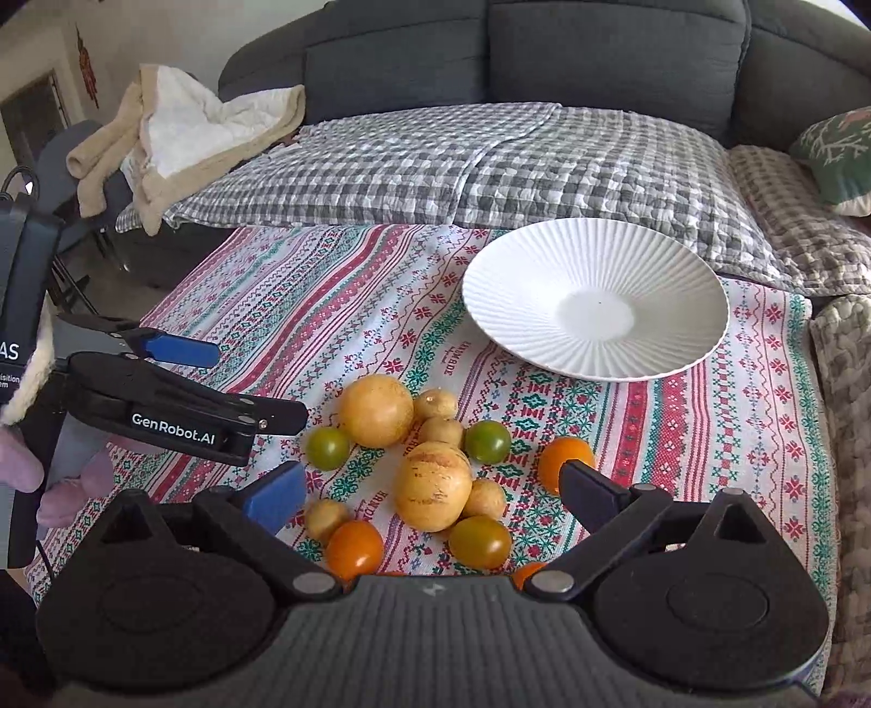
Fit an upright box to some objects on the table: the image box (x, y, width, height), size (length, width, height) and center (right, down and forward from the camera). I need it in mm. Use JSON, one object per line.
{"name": "green tomato", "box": [449, 516, 63, 54], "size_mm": [30, 24, 21], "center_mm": [23, 99, 191]}
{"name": "yellow potato", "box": [394, 442, 78, 90], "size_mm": [41, 34, 43], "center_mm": [1, 76, 204]}
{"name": "yellow potato", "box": [462, 479, 45, 42], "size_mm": [21, 19, 17], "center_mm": [28, 82, 210]}
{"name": "green tomato", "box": [304, 427, 47, 44], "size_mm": [26, 22, 22], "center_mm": [-69, 63, 251]}
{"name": "yellow potato", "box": [338, 374, 76, 74], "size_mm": [49, 35, 31], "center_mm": [-37, 40, 259]}
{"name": "yellow potato", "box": [414, 388, 44, 32], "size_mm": [26, 17, 15], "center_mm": [2, 36, 265]}

